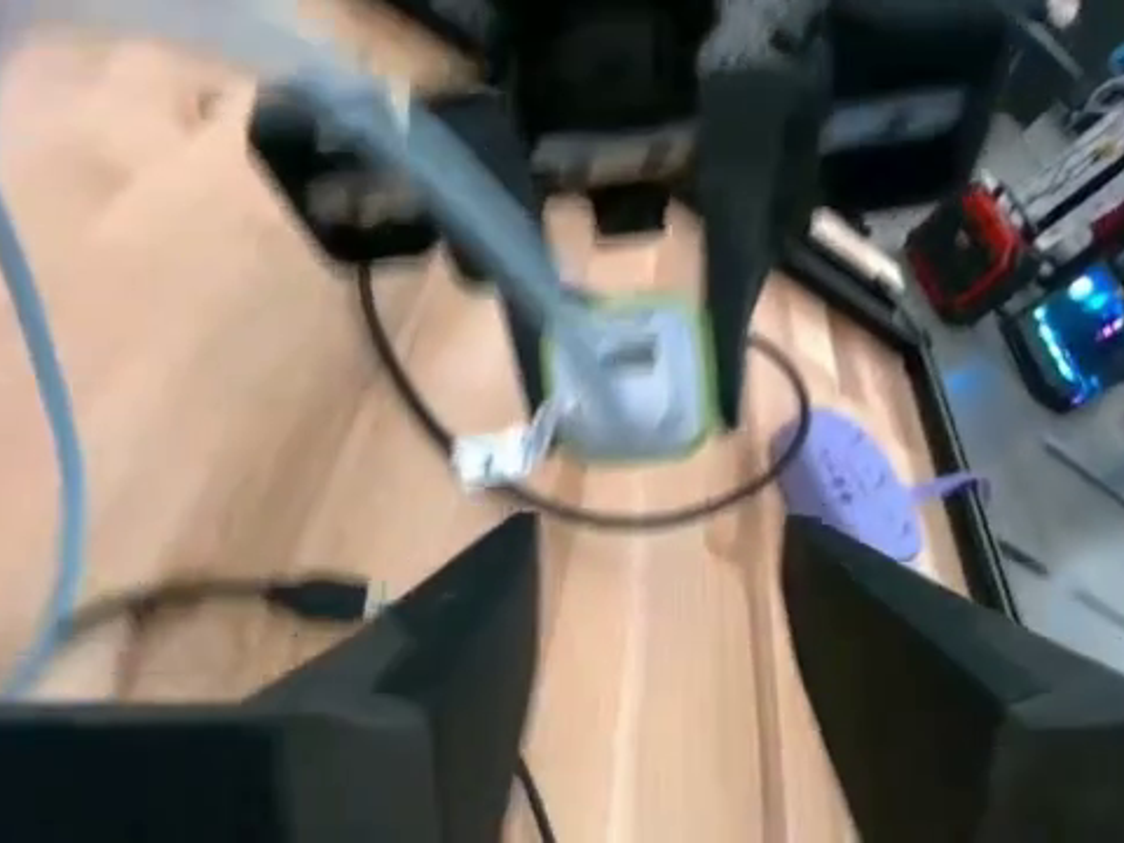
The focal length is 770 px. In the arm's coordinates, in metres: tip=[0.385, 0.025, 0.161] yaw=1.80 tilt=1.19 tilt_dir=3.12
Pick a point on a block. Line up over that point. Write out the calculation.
Block: at (633, 378)
Spot straight below the gripper: (306, 841)
Offset right in the image ≈ 0.000 m
Offset up in the image ≈ 0.041 m
Image right, in the arm's axes = (cos(yaw), sin(yaw)) = (cos(1.80), sin(1.80)) = (-0.227, 0.974)
Image up, in the arm's axes = (-sin(yaw), cos(yaw)) = (-0.974, -0.227)
Move = offset right × image right + offset up × image up = 0.000 × (-0.227, 0.974) + 0.041 × (-0.974, -0.227) = (-0.040, -0.009) m
Target = tip + move = (0.385, 0.025) + (-0.040, -0.009) = (0.345, 0.016) m
Distance to move = √((-0.040)² + (-0.009)²) = 0.041 m
Lined up before moving (within 0.02 m)? 0.041 ≥ 0.02, so no
